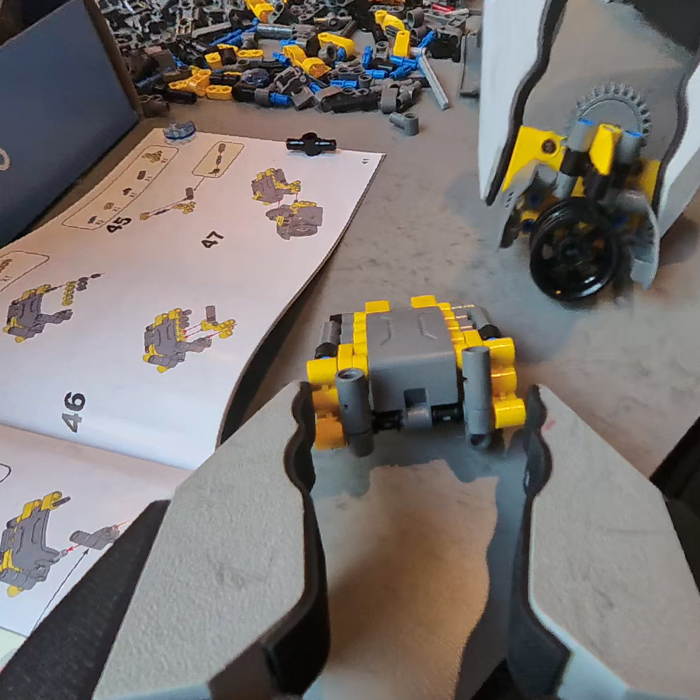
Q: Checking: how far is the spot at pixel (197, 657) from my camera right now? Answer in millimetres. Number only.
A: 63
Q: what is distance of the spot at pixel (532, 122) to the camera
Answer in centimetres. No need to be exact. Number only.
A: 27
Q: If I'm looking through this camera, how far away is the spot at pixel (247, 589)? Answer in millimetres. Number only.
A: 72
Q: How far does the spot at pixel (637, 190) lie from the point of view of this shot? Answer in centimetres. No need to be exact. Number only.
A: 18
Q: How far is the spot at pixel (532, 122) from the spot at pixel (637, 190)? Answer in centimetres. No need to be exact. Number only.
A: 11
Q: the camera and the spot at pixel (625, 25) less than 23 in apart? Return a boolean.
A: true
